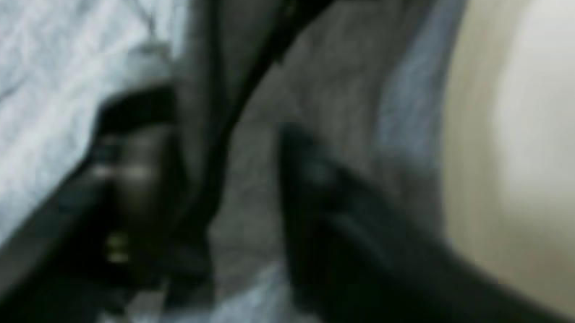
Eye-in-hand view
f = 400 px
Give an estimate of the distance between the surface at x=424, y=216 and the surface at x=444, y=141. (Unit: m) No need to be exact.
0.02 m
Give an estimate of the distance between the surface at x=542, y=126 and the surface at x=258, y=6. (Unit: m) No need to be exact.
0.09 m
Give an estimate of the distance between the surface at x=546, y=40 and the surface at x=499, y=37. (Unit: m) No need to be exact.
0.01 m
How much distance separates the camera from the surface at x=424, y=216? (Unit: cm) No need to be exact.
12 cm
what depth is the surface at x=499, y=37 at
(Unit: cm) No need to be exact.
13 cm
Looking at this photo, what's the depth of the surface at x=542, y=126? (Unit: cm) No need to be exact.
12 cm
